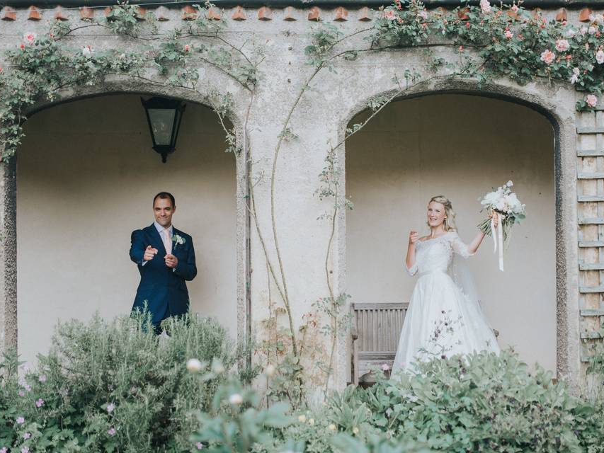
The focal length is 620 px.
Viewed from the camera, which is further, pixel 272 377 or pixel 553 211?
pixel 553 211

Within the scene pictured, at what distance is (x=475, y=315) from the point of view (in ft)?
18.4

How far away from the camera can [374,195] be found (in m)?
6.63

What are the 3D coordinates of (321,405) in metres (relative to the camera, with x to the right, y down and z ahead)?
(0.13, 1.23, 4.29)

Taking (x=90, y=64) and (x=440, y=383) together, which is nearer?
(x=440, y=383)

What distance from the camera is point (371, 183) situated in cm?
662

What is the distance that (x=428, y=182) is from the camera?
6.63 m

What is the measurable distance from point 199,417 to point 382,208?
4.81 metres

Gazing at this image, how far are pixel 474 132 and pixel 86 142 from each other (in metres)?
4.09

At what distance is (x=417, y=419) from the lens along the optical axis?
3835mm

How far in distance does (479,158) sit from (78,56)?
13.5 feet

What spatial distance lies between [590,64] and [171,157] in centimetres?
405

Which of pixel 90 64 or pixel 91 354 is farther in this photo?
pixel 90 64

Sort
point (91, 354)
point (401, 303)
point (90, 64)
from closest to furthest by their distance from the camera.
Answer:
point (91, 354) < point (90, 64) < point (401, 303)

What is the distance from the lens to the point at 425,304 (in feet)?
18.3

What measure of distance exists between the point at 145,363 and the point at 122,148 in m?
3.26

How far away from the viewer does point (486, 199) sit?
498 centimetres

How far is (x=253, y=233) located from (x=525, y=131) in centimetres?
348

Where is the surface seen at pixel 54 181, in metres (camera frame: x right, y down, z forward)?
(-2.59, -0.47, 6.51)

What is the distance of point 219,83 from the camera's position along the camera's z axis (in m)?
4.81

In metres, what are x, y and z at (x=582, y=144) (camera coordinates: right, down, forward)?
(2.19, -0.65, 4.89)

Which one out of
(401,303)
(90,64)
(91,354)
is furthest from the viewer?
(401,303)

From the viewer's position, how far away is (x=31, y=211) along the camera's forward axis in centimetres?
648
